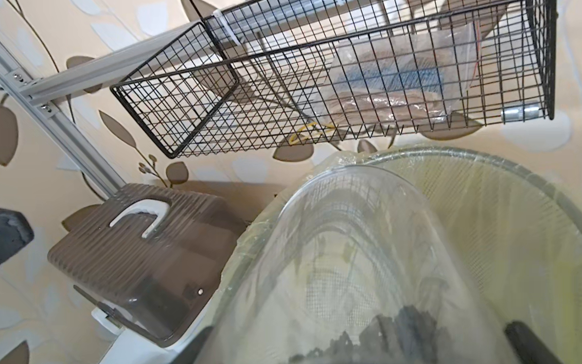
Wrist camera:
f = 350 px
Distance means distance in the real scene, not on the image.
I want to know how far pixel [24, 318] is from pixel [136, 168].
30.9 centimeters
Would you say pixel [24, 318] or pixel [94, 260] is farther from the camera?
pixel [24, 318]
camera to pixel [253, 178] distance pls
65.0 centimeters
